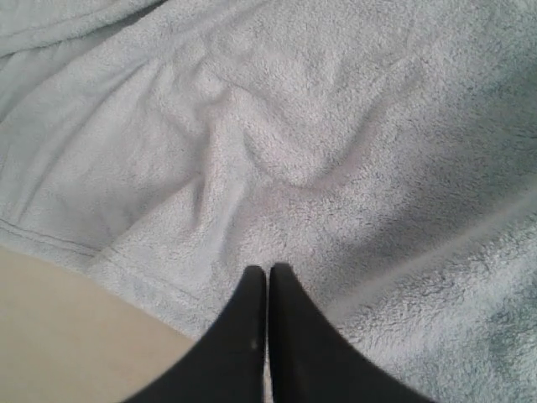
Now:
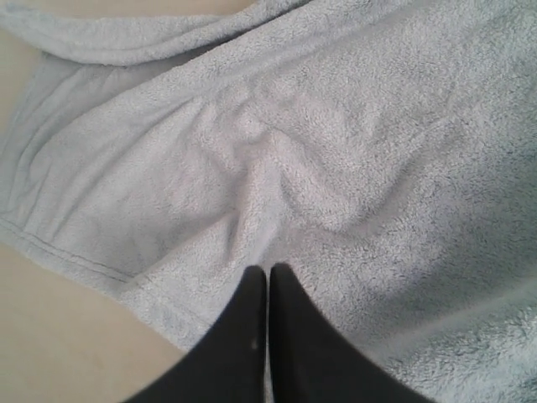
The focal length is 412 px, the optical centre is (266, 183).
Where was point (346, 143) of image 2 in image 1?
[307, 95]
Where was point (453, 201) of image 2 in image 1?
[416, 144]
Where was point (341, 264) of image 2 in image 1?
[309, 218]
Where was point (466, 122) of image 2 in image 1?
[426, 61]
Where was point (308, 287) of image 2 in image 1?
[278, 245]
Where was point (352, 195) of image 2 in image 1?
[317, 147]
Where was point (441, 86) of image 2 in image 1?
[400, 24]
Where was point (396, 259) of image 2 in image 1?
[361, 208]
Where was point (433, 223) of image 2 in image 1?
[396, 168]
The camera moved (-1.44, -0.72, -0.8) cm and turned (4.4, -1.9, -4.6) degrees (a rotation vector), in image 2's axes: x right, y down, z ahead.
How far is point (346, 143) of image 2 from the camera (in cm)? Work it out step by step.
Match in image 1: (307, 95)
Lens distortion: small
With the camera's turn undone = (307, 95) rotated by (-4.4, 1.9, 4.6) degrees = (326, 131)
Parallax in x = 326 - 346 = -20 px
Pixels from centre = 326 - 266 = 60 px
Depth = (focal length · move right - pixels from centre · move ahead) / parallax = (412 · (-1.44) - 60 · (-0.8)) / (-20) = (-593.28 - (-48)) / (-20) = -545.28 / (-20) = 27.3 cm
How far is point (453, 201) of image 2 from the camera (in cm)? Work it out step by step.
Match in image 1: (416, 144)
Lens distortion: small
With the camera's turn undone = (416, 144) rotated by (-4.4, 1.9, 4.6) degrees = (433, 188)
Parallax in x = 433 - 453 = -20 px
Pixels from centre = 433 - 266 = 167 px
Depth = (focal length · move right - pixels from centre · move ahead) / parallax = (412 · (-1.44) - 167 · (-0.8)) / (-20) = (-593.28 - (-133.6)) / (-20) = -459.68 / (-20) = 23.0 cm
